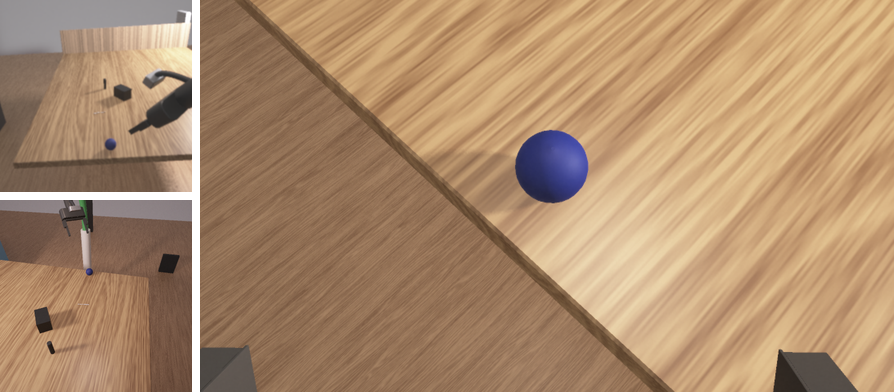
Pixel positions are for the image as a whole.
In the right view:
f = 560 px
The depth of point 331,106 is 1403 mm.
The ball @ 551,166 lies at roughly 308 mm from the camera.
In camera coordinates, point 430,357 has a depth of 1153 mm.
